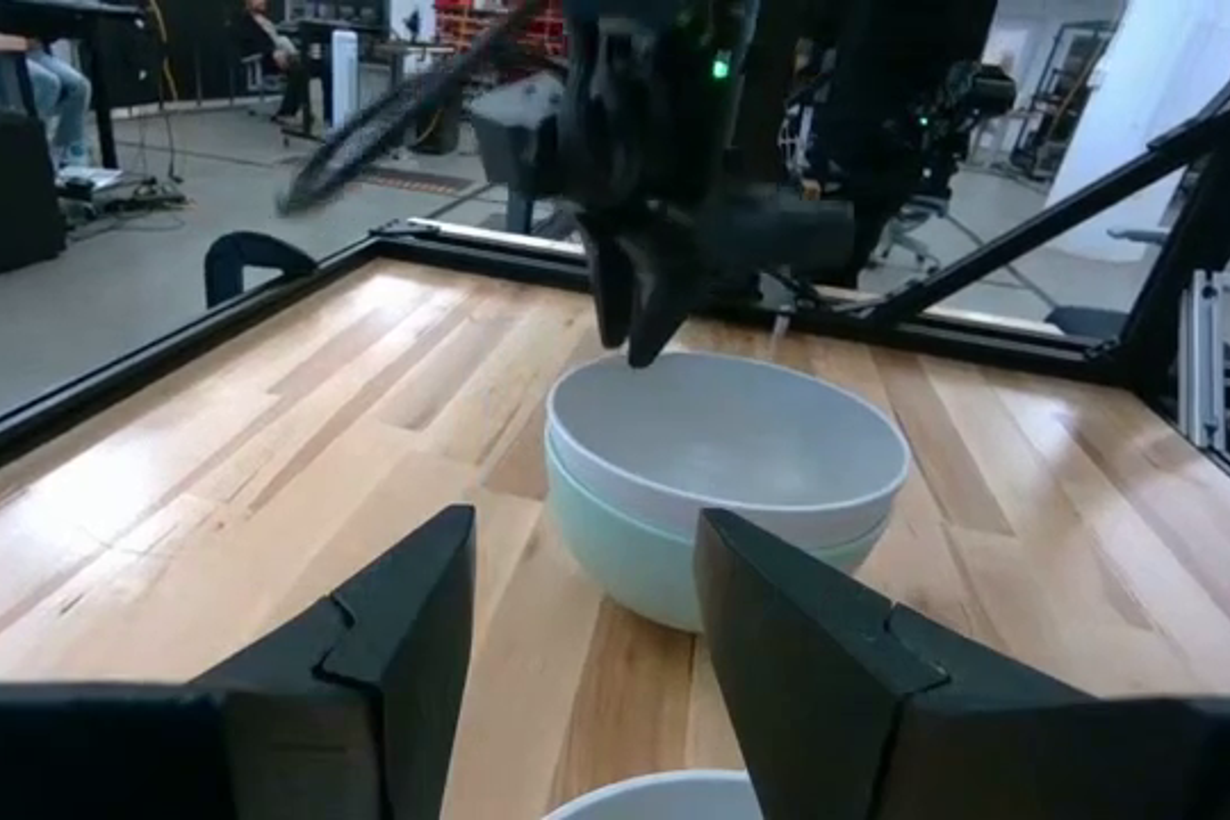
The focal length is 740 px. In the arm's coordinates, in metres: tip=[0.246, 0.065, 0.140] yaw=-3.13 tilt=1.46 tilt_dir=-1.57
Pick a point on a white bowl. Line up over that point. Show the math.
White bowl: pixel (704, 431)
Spot straight below the gripper: below the picture
Gap right in the picture ≈ 0.082 m
Gap up in the picture ≈ 0.232 m
Picture right, in the arm's axes = (cos(yaw), sin(yaw)) = (cos(-3.13), sin(-3.13)) = (-1.000, -0.012)
Picture up, in the arm's axes = (-sin(yaw), cos(yaw)) = (0.012, -1.000)
Move = gap right * picture right + gap up * picture up = 0.082 * (-1.000, -0.012) + 0.232 * (0.012, -1.000) = (-0.079, -0.233) m
New position = tip + move = (0.246, 0.065) + (-0.079, -0.233) = (0.167, -0.168) m
Distance to move = sqrt((-0.079)^2 + (-0.233)^2) = 0.246 m
Lined up to begin with (within 0.02 m)? 0.246 >= 0.02, so no
